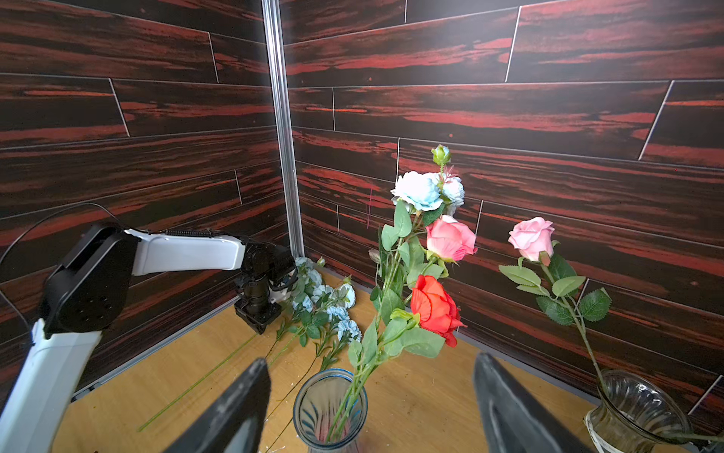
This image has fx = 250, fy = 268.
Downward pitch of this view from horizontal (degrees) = 26°
